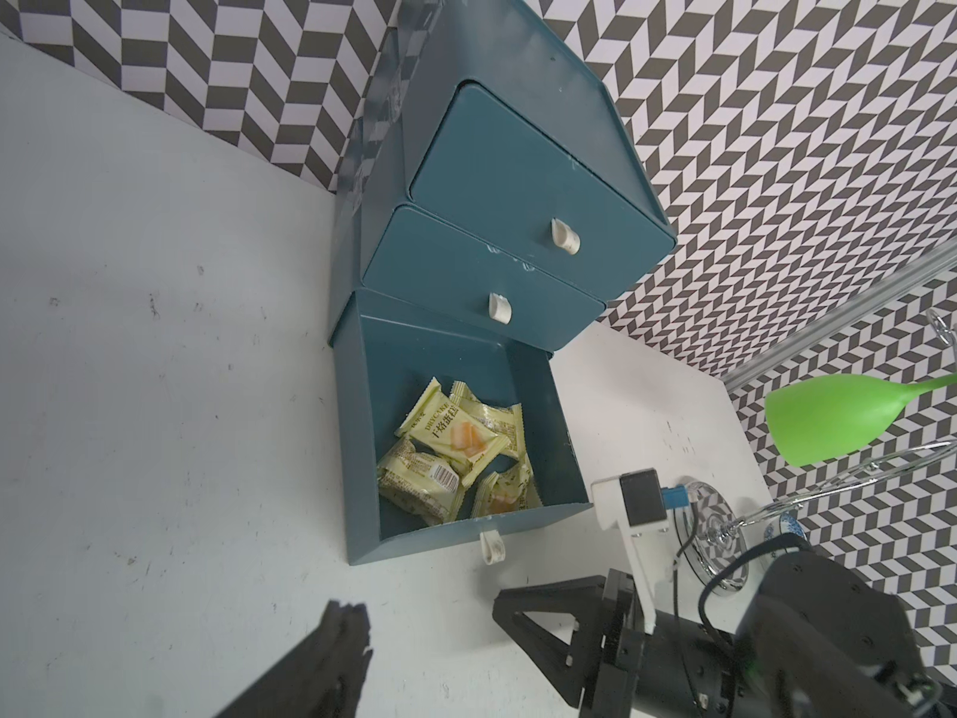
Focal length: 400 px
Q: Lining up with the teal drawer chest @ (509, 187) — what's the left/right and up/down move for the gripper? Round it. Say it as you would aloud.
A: one centimetre left, eight centimetres up
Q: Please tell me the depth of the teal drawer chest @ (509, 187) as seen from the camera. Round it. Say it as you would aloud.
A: twenty-five centimetres
